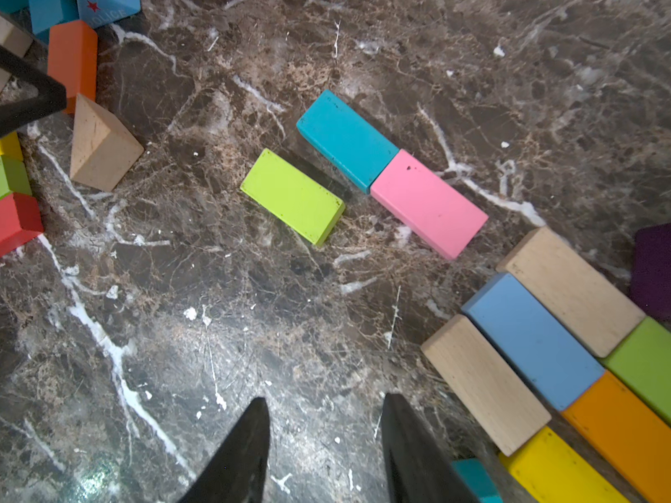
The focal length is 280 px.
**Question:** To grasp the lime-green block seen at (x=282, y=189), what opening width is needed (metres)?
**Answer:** ~0.029 metres.

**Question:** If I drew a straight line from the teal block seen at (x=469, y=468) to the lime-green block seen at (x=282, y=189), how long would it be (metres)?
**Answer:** ~0.175 metres.

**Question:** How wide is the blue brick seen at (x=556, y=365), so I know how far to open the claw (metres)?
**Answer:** ~0.030 metres.

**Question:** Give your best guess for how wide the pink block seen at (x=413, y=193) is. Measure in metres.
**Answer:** ~0.030 metres.

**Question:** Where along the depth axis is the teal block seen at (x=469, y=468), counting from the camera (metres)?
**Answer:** ~0.146 metres.

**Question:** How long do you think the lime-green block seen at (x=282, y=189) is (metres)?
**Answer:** ~0.063 metres.

